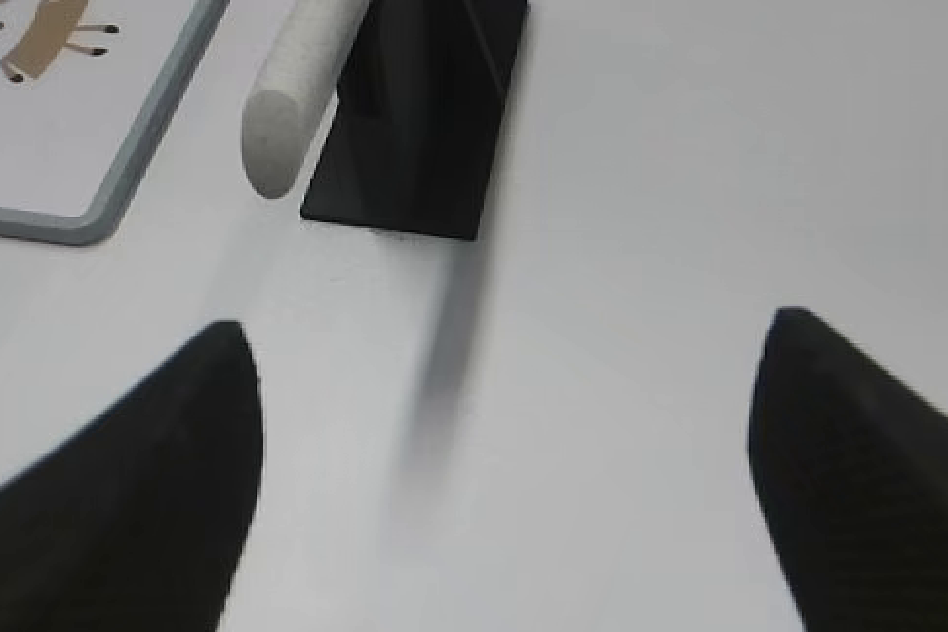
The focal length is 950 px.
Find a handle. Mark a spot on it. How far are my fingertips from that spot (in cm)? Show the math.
Where the fingertips would meet: pixel (511, 394), depth ~ 12.1 cm
Handle: pixel (318, 26), depth ~ 29.0 cm
Forward = object depth - fingertip depth = 29.0 - 12.1 = 16.9 cm
Right of the fingertips ~ -6.0 cm
Down from the fingertips ~ -7.6 cm
Straight-line distance = sqrt(forward**2 + right**2 + down**2) = sqrt(16.9**2 + (-6.0)**2 + (-7.6)**2) = 19.5 cm
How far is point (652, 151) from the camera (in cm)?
45.8
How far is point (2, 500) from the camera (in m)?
0.080
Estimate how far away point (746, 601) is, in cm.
33.7
